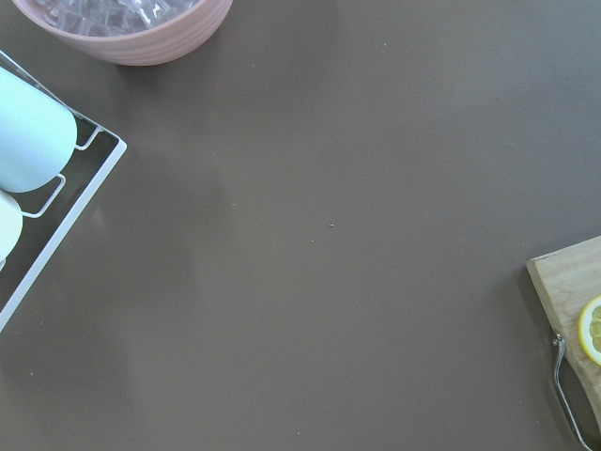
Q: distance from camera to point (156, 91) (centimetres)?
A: 41.7 cm
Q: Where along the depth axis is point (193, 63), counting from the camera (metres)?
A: 0.421 m
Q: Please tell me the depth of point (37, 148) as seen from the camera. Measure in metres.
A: 0.297 m
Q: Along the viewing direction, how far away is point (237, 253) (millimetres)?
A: 384 mm
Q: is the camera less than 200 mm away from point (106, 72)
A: No
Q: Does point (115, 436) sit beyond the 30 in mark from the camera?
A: No
